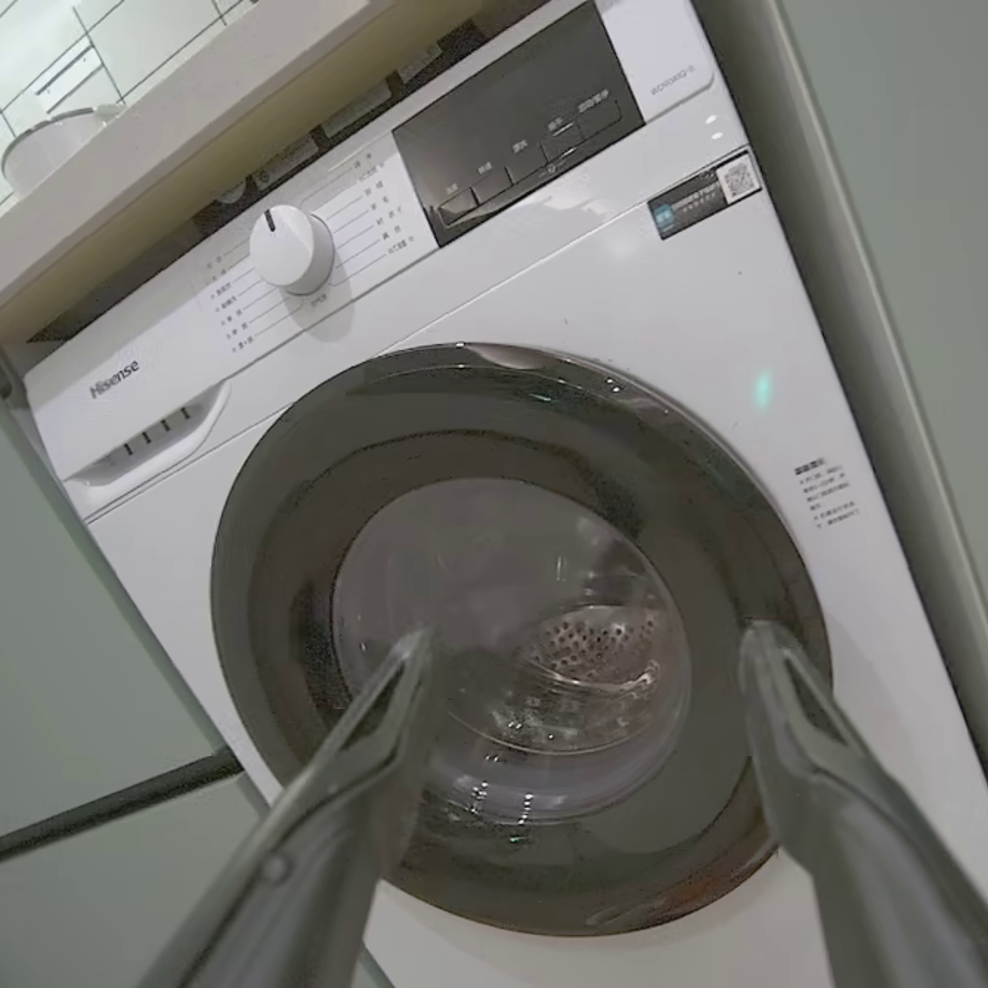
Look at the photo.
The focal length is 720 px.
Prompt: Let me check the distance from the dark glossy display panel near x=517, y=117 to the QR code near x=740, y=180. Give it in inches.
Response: Close to 5.9 in.

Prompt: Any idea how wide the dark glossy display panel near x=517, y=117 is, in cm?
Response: The dark glossy display panel near x=517, y=117: about 8.3 cm.

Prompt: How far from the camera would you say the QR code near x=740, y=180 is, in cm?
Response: 43.5 cm, roughly.

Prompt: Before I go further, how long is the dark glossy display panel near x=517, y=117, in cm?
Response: Roughly 15.5 cm at its longest.

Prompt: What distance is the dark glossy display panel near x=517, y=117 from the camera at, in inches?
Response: The camera is 18.0 in from the dark glossy display panel near x=517, y=117.

